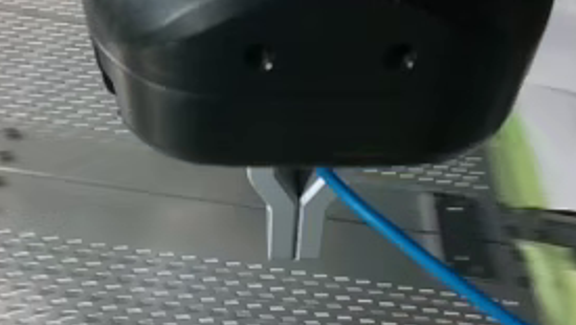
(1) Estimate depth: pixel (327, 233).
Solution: 606 millimeters
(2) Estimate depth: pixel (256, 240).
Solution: 583 millimeters
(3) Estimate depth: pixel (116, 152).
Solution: 617 millimeters
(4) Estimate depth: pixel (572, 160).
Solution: 754 millimeters
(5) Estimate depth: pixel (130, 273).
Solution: 532 millimeters
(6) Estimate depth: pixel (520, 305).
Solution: 597 millimeters
